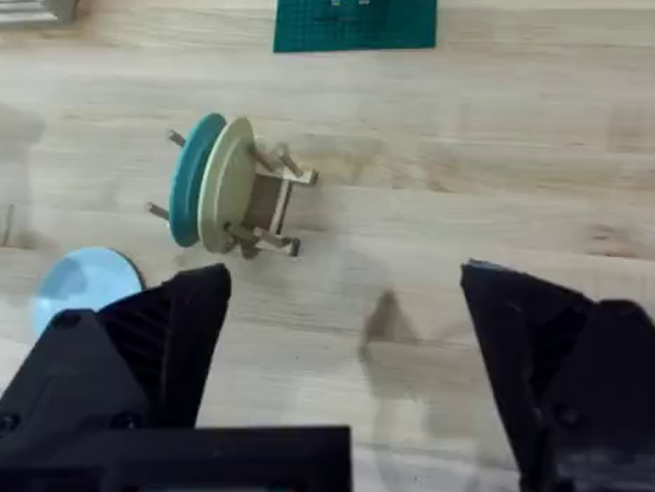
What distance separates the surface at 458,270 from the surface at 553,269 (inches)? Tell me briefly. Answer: The distance of the surface at 458,270 from the surface at 553,269 is about 3.1 inches.
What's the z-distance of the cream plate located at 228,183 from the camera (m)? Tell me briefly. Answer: Looking through the camera, the cream plate located at 228,183 is about 0.403 meters away.
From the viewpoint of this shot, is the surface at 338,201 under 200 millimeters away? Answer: No.
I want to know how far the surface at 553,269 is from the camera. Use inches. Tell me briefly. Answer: Looking through the camera, the surface at 553,269 is about 16.8 inches away.
